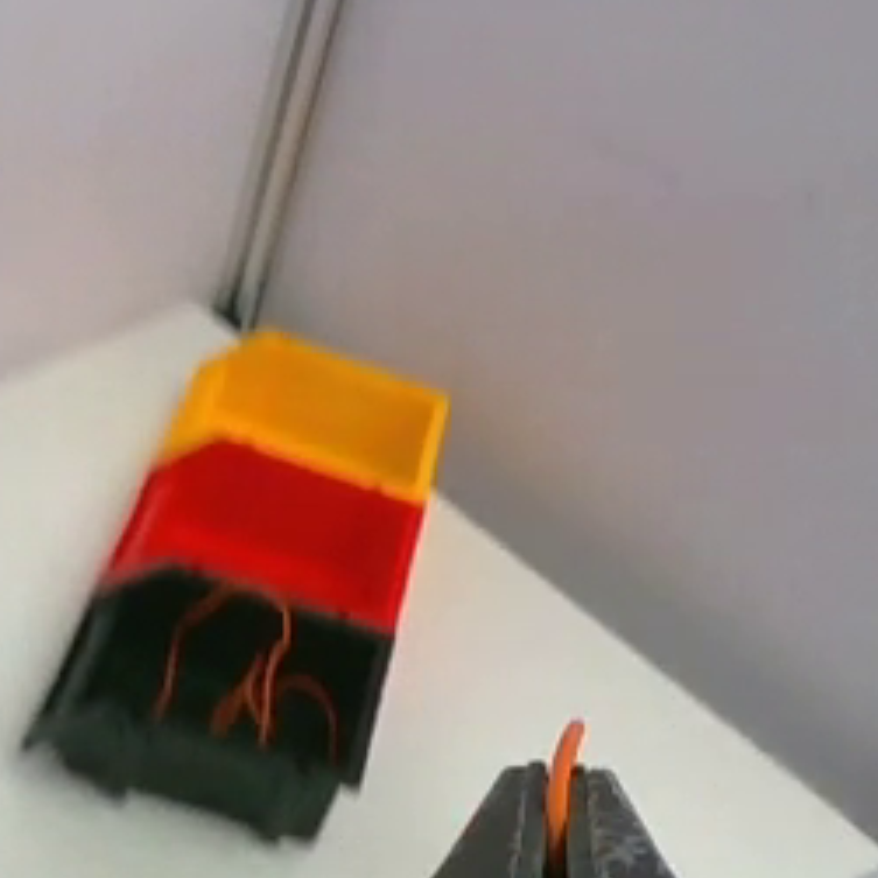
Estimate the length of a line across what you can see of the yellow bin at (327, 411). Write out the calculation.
Actual span ≈ 17.7 cm
Edges: (190, 390), (442, 432)
Apparent span = √((442 - 190)² + (432 - 390)²) = 255 px
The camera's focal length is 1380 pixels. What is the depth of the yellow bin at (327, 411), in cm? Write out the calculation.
Distance = focal length × actual span / apparent span = 1380 × 17.7 / 255 = 95.8 cm
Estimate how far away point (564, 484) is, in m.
1.04
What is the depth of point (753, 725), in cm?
103.7
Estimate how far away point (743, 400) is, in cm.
92.6
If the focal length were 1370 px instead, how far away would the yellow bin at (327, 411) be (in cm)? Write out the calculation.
Distance = focal length × actual span / apparent span = 1370 × 17.7 / 255 = 95.1 cm
